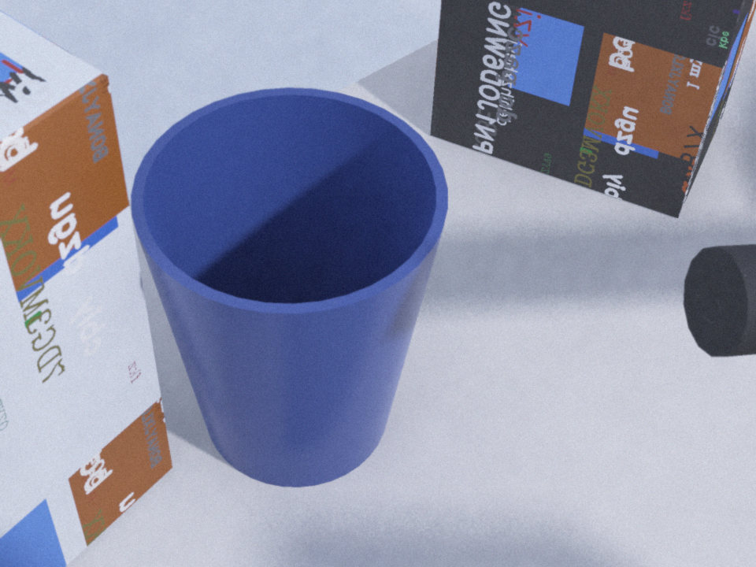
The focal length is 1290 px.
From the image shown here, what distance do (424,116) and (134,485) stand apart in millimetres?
189

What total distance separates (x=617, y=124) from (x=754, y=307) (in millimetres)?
203

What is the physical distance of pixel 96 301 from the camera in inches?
12.02

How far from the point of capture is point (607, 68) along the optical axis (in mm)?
421

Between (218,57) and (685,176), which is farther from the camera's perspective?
(218,57)

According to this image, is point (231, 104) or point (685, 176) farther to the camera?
point (685, 176)

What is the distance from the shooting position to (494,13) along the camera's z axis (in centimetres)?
42.5

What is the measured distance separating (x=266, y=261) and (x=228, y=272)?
12 mm

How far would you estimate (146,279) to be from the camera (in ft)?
1.41

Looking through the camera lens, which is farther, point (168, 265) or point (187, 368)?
point (187, 368)

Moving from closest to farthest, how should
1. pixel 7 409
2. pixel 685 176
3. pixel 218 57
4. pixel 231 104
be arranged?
pixel 7 409 → pixel 231 104 → pixel 685 176 → pixel 218 57

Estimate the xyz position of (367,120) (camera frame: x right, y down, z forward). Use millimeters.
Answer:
(-3, -44, 347)

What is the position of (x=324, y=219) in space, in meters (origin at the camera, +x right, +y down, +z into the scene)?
(-0.015, -0.019, 0.376)

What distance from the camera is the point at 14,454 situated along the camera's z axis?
310 mm

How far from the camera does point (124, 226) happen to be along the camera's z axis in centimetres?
29.9

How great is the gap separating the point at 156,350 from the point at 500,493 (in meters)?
0.12

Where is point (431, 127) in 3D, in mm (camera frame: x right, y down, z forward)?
(20, -57, 474)

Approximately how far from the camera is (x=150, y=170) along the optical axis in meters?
0.33

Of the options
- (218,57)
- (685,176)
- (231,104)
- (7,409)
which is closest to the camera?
(7,409)

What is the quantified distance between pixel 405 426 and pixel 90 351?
0.11 m

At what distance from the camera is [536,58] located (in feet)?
1.41

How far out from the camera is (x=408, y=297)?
12.55 inches

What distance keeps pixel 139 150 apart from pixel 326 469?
4.271 ft
